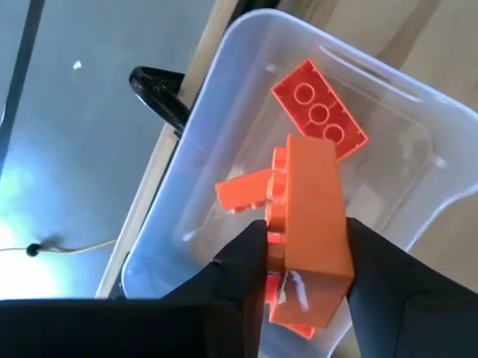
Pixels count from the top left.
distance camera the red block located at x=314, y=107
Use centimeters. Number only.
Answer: 20.8
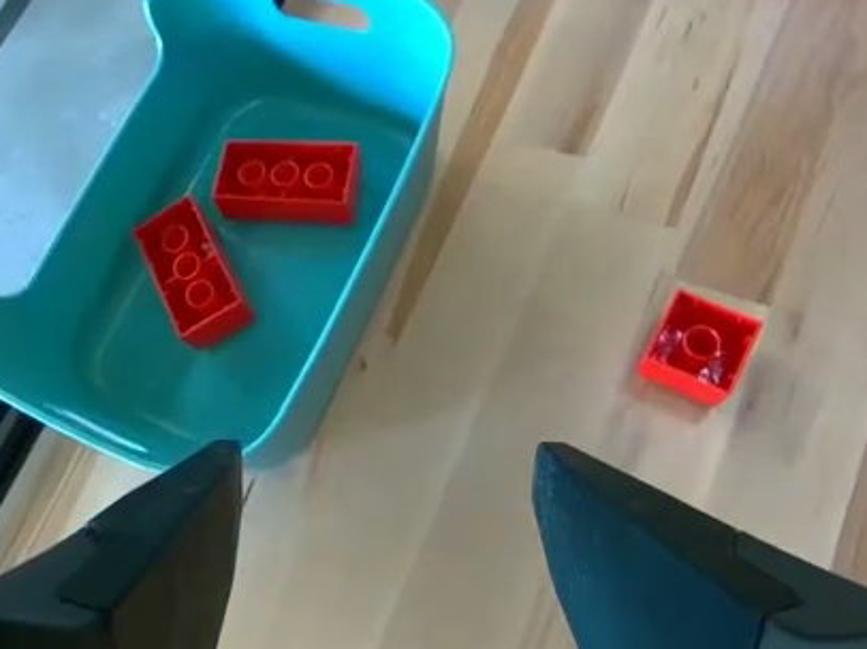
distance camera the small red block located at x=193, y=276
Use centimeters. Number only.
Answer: 30.6
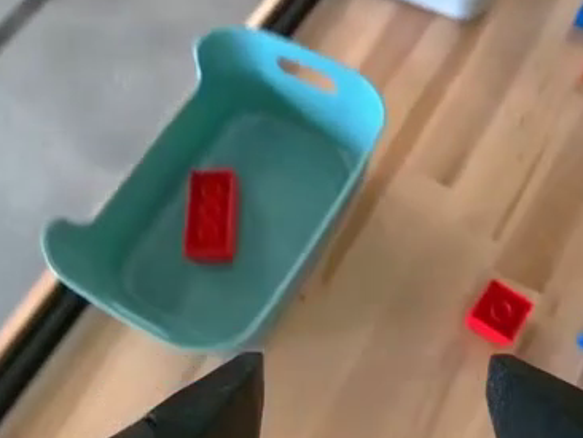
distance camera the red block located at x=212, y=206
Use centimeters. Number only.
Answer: 36.6
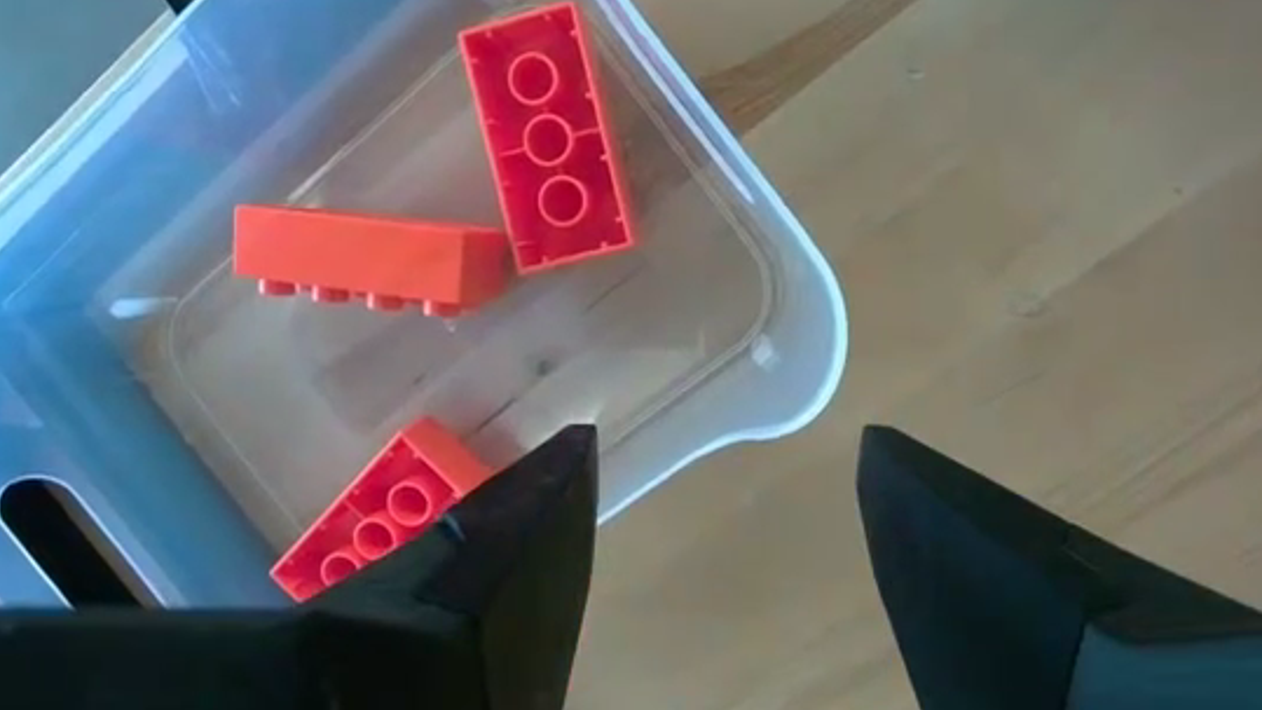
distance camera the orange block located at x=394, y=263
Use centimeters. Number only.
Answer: 19.5
